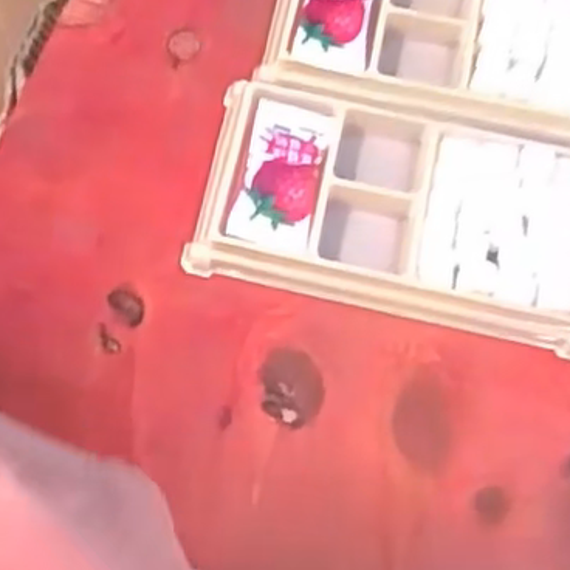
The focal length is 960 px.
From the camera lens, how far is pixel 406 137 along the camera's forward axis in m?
0.365

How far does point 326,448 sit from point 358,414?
0.64 inches

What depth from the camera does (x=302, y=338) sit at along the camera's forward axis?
327mm

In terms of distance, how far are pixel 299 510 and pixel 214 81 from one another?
0.168 meters

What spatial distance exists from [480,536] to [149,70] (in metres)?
0.207

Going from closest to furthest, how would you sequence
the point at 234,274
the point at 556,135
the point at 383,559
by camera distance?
the point at 383,559, the point at 234,274, the point at 556,135

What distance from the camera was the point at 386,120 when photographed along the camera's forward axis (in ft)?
1.195

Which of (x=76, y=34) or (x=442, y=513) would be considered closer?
(x=442, y=513)

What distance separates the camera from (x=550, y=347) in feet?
1.106

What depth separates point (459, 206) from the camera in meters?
0.347

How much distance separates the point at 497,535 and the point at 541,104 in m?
0.162

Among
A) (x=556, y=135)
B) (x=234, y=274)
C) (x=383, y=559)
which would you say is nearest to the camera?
(x=383, y=559)

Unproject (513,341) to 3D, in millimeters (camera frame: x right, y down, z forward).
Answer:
(76, 20, 338)

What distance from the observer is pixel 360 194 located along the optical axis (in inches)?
13.68

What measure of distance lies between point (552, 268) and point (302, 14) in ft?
0.435

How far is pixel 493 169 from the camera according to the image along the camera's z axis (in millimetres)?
357

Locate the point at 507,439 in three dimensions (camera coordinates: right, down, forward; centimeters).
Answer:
(7.1, 5.0, 32.0)

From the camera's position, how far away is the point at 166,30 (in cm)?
37.6

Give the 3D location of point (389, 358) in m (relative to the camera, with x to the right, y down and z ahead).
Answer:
(0.034, 0.025, 0.327)

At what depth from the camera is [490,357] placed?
1.101 ft

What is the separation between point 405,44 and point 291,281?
11.8 cm

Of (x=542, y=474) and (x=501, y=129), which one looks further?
(x=501, y=129)

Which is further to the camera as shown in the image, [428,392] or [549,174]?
[549,174]
